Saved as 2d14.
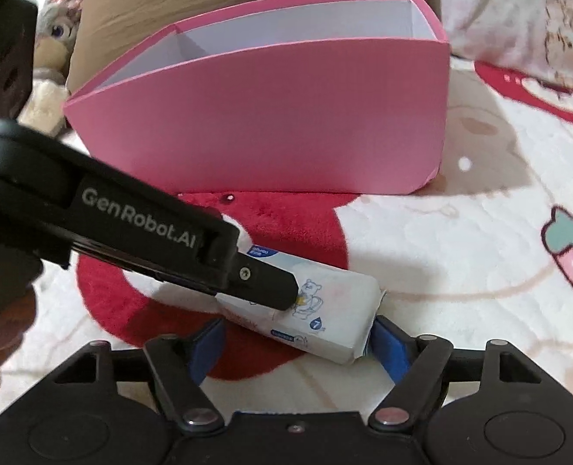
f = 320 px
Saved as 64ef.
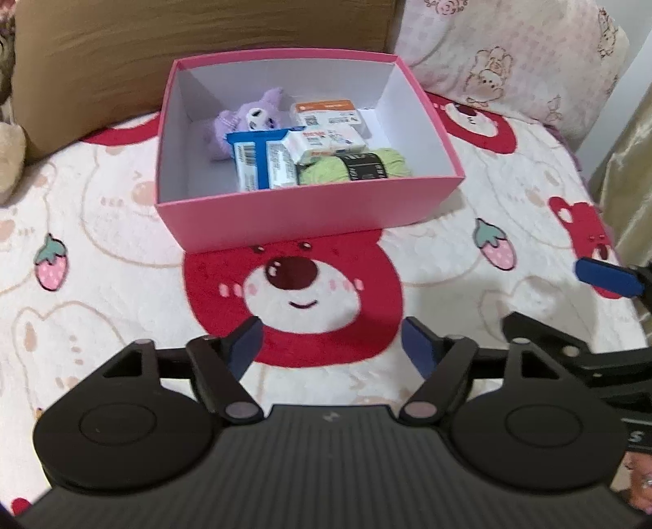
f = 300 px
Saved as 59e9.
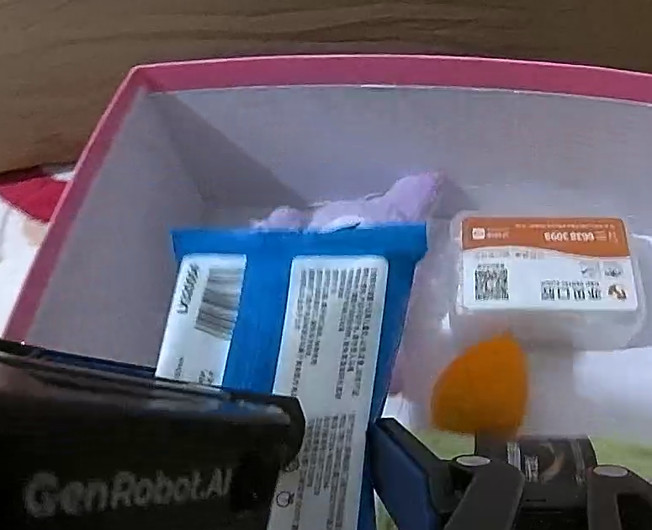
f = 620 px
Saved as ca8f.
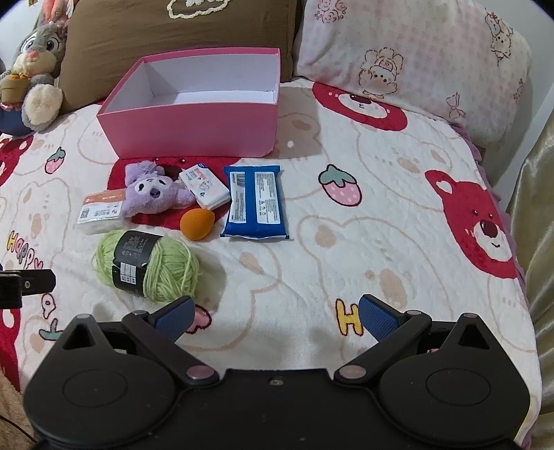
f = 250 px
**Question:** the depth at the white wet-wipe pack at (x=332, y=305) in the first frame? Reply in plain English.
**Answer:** The distance between the lens and the white wet-wipe pack at (x=332, y=305) in the first frame is 13.4cm.

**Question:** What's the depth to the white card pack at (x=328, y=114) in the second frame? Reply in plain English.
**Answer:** In camera coordinates, the white card pack at (x=328, y=114) in the second frame has a depth of 36.6cm.

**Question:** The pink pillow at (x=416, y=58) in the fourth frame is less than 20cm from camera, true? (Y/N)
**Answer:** N

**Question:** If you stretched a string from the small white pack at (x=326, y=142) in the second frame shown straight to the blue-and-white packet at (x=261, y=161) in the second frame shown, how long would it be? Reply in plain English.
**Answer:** A straight line from the small white pack at (x=326, y=142) in the second frame shown to the blue-and-white packet at (x=261, y=161) in the second frame shown would be 7.4cm long.

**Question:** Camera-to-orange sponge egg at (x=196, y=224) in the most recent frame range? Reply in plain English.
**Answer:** The camera is separated from the orange sponge egg at (x=196, y=224) in the most recent frame by 31.7cm.

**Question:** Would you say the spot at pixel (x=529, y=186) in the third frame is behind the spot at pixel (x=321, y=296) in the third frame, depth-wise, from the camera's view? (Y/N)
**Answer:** Y

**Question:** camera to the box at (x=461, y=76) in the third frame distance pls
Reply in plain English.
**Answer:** The camera is separated from the box at (x=461, y=76) in the third frame by 24.3cm.

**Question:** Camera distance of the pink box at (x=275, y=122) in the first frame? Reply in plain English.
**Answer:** The estimated depth of the pink box at (x=275, y=122) in the first frame from the camera is 18.8cm.

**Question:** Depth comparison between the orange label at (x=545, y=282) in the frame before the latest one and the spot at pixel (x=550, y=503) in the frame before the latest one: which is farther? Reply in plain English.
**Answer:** For the orange label at (x=545, y=282) in the frame before the latest one versus the spot at pixel (x=550, y=503) in the frame before the latest one, the deeper object is the orange label at (x=545, y=282) in the frame before the latest one.

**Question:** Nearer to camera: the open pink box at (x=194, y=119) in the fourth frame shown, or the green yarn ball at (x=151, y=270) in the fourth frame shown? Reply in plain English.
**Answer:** Depth-wise, of the open pink box at (x=194, y=119) in the fourth frame shown and the green yarn ball at (x=151, y=270) in the fourth frame shown, the nearer is the green yarn ball.

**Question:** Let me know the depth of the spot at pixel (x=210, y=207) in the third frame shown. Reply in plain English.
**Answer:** From where the picture was taken, the spot at pixel (x=210, y=207) in the third frame shown is about 35.5cm away.

